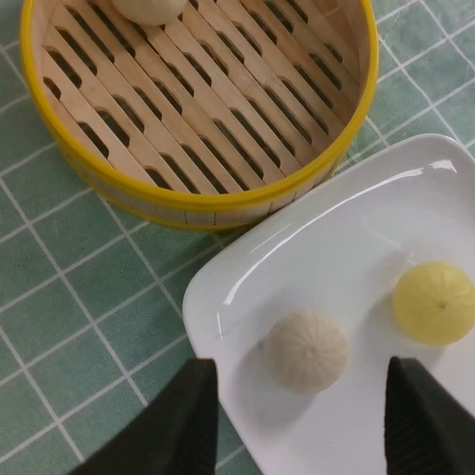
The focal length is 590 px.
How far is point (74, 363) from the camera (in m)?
0.382
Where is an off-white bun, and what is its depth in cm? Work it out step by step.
Location: (305, 347)
Edges: (277, 323), (335, 381)
Apparent size = √((335 - 277)² + (381 - 323)²) = 82 px
Real size ≈ 5.0 cm
Depth = focal length · real size / apparent size = 590 · 5.0 / 82 = 36.0 cm
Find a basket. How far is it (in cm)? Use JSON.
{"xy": [202, 109], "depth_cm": 40.2}
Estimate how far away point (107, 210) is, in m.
0.406
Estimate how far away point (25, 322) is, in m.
0.384
